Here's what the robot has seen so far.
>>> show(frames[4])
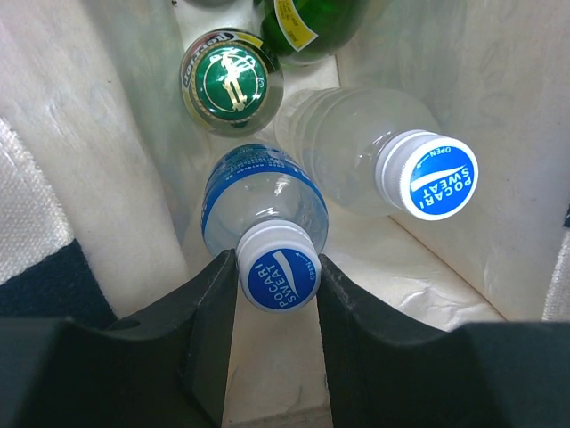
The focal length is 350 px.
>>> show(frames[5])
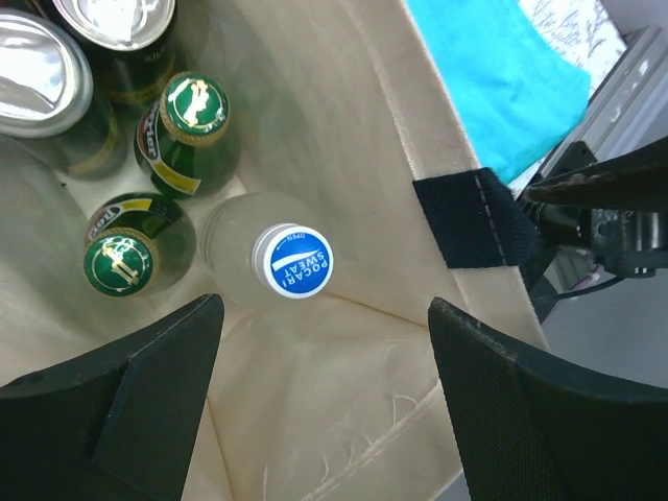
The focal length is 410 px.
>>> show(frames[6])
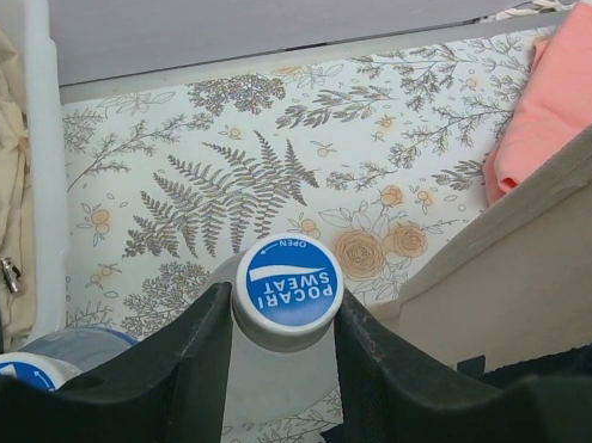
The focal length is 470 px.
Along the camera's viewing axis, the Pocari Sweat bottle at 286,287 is 124 millimetres out.
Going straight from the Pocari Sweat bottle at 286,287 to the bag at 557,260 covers 90 millimetres.
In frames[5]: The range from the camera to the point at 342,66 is 154 millimetres.
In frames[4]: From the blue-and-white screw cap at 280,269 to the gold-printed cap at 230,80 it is 67 millimetres.
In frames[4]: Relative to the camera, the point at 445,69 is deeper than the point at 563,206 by 49 millimetres.
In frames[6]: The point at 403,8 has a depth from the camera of 450 millimetres.
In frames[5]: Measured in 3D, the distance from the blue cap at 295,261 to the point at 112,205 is 130 millimetres.
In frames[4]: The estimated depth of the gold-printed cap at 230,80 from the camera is 119 millimetres.
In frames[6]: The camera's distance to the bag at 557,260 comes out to 149 millimetres.
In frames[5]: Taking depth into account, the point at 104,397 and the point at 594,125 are 579 millimetres apart.
